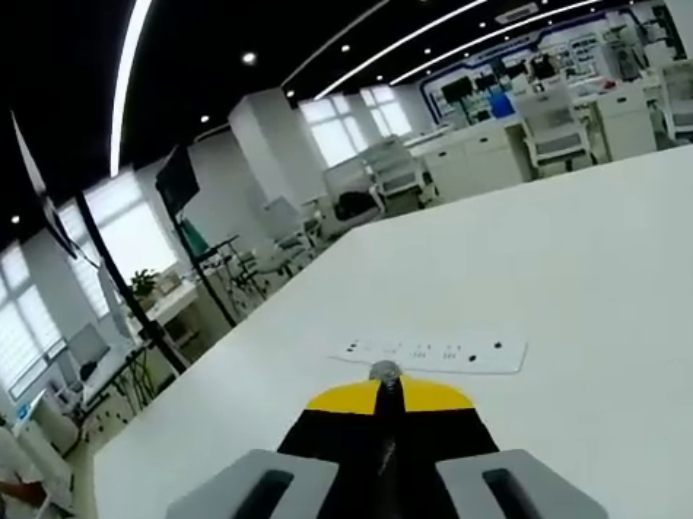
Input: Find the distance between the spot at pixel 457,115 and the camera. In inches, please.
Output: 201.8in.
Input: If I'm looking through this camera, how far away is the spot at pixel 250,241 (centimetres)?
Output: 504.0cm.
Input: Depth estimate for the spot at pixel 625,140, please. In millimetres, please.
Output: 1427mm.
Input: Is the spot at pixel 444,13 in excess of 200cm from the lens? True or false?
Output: True.
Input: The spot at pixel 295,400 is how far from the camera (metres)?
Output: 0.414m.
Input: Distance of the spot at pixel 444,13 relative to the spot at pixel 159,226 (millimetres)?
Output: 5790mm.
